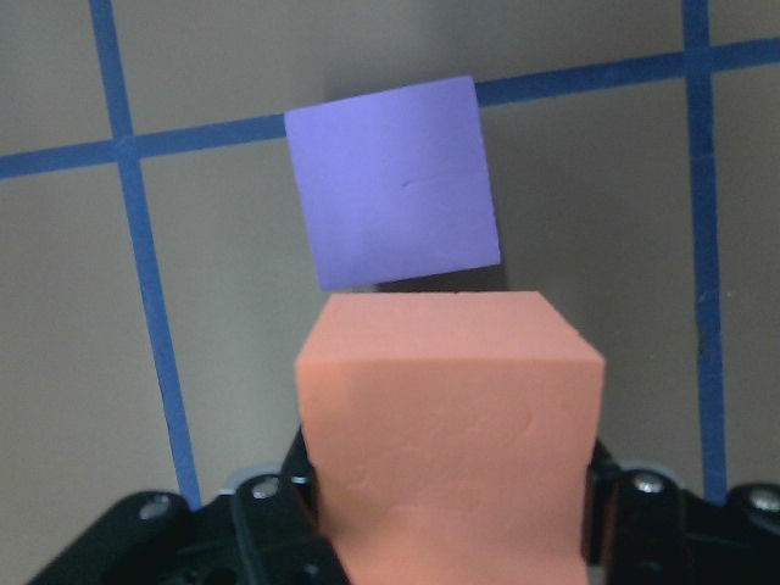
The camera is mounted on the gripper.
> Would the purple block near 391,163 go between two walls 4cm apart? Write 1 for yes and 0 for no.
0
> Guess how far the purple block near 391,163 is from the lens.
178mm
